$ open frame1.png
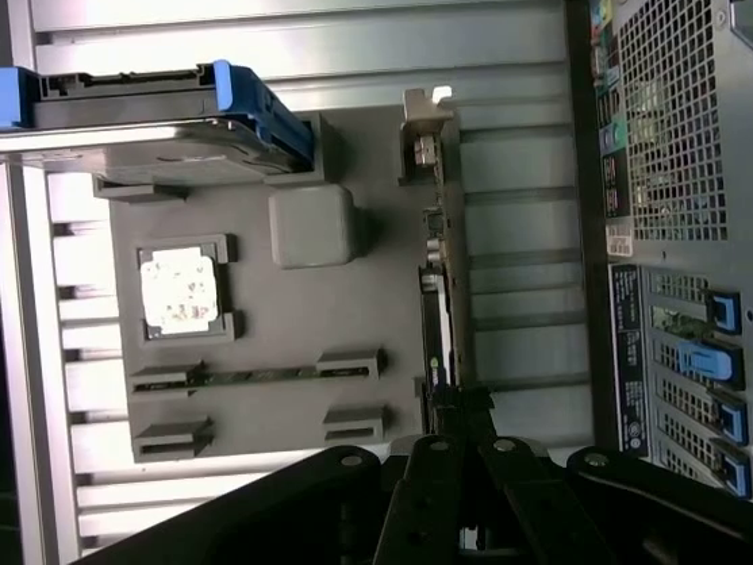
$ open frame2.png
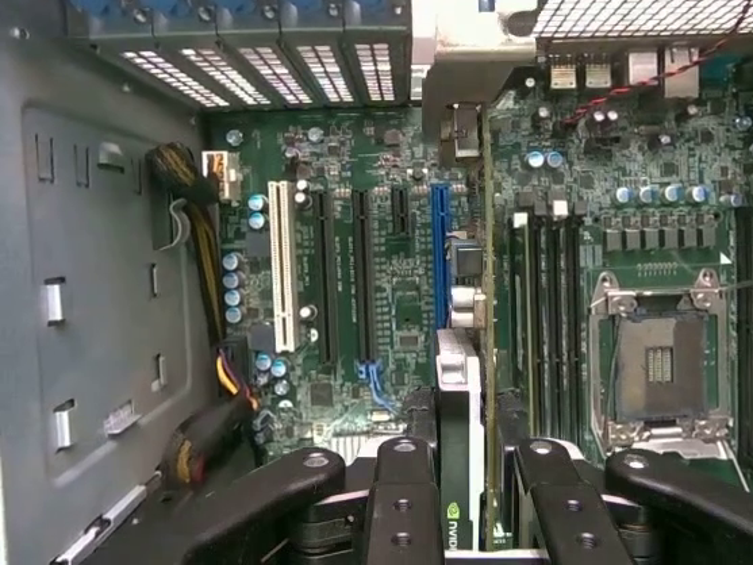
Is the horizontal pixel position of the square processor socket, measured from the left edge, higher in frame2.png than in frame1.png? yes
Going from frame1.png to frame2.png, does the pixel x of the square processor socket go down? no
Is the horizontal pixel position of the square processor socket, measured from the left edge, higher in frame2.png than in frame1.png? yes
